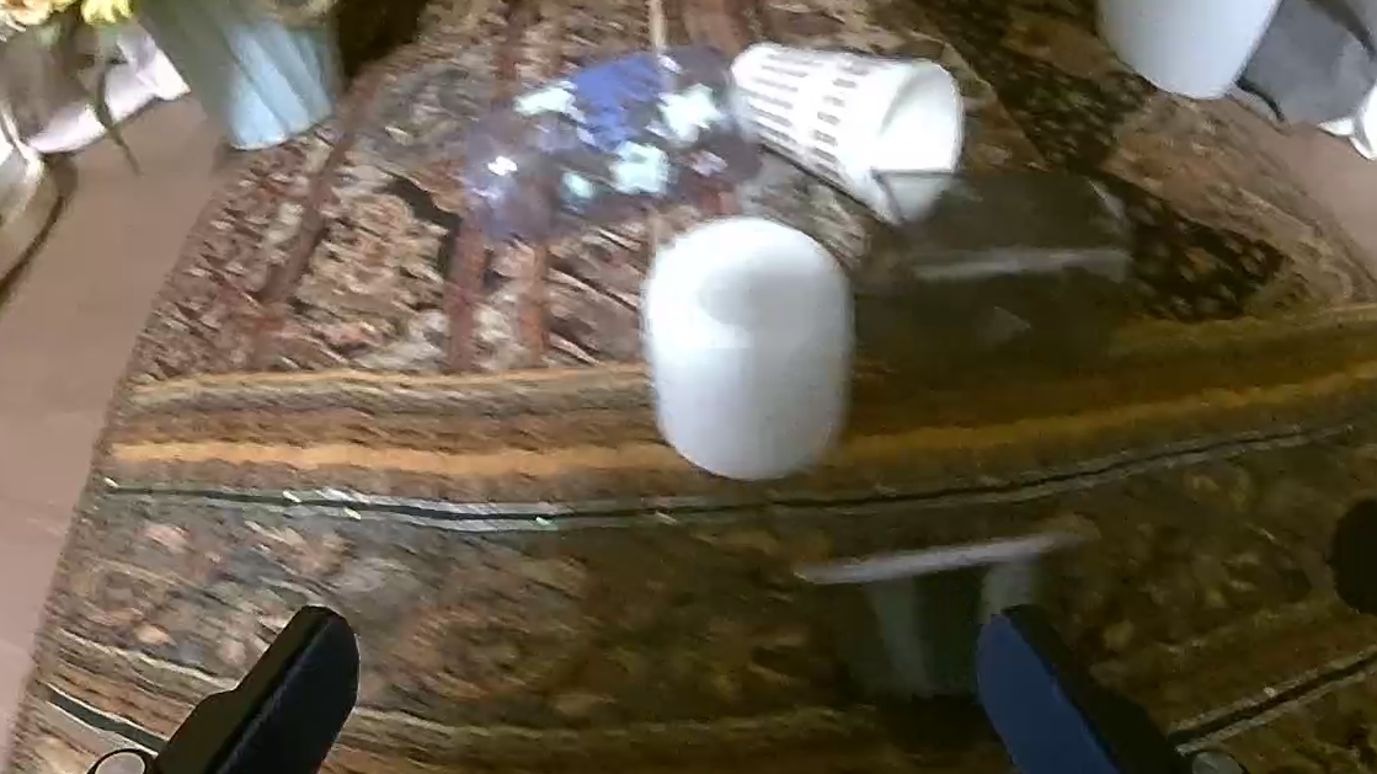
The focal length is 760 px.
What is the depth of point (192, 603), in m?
0.243
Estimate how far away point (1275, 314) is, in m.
0.274
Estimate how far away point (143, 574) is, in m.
0.252
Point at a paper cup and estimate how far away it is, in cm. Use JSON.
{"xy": [857, 118], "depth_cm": 28.8}
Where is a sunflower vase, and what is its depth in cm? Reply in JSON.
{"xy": [268, 80], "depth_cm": 40.8}
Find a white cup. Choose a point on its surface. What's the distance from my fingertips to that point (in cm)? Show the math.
Where the fingertips would meet: at (666, 593), depth ≈ 13.1 cm
White cup: at (747, 308), depth ≈ 21.9 cm
Ahead = object depth − fingertip depth = 21.9 − 13.1 = 8.8 cm
Right of the fingertips ≈ 2.4 cm
Down from the fingertips ≈ -6.0 cm
Total distance = √(ahead² + right² + down²) = √(8.8² + 2.4² + (-6.0)²) = 10.9 cm
